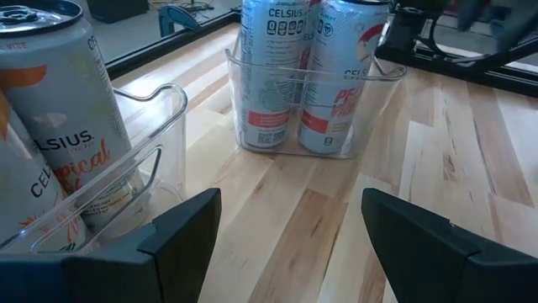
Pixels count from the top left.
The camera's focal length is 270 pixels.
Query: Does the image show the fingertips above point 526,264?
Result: yes
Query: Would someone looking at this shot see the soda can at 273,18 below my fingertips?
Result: no
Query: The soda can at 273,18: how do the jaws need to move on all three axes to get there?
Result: 0.009 metres left, 0.083 metres up, 0.138 metres forward
